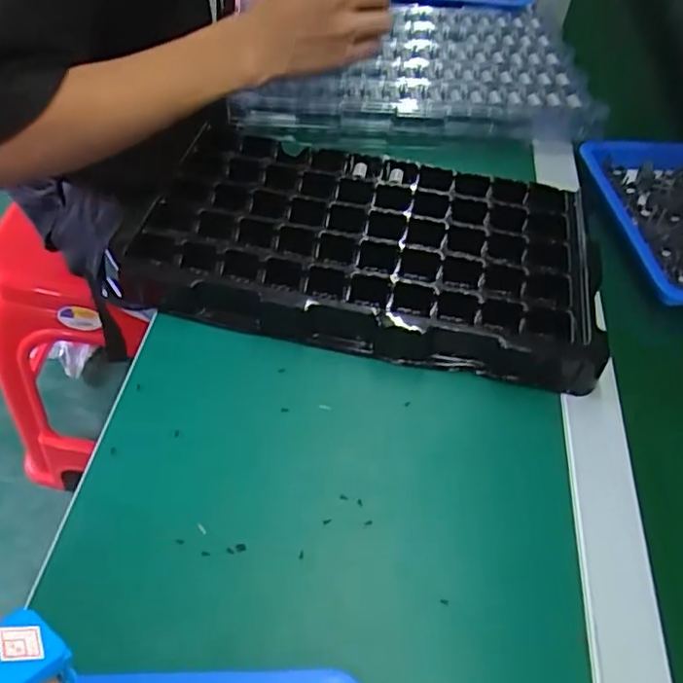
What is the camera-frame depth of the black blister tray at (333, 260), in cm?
50.0
